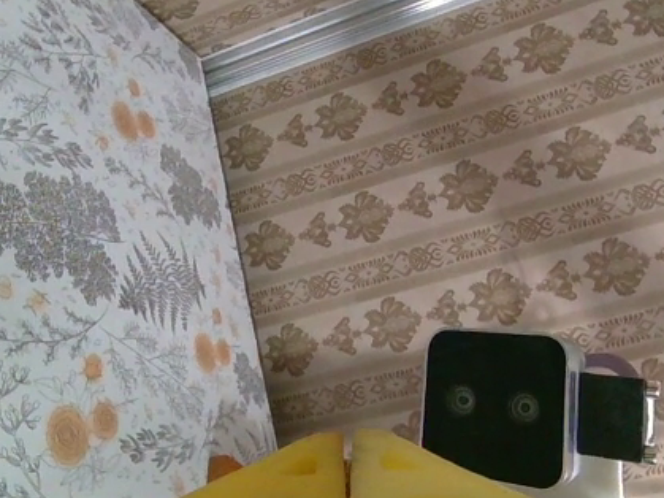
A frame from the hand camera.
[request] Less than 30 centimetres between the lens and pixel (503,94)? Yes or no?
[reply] No
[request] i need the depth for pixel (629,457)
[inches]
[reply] 6.4
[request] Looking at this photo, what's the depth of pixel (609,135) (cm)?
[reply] 72.4
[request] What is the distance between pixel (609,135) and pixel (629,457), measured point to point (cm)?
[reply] 64.3
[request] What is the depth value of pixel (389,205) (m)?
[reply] 0.785
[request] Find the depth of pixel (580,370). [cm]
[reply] 17.2
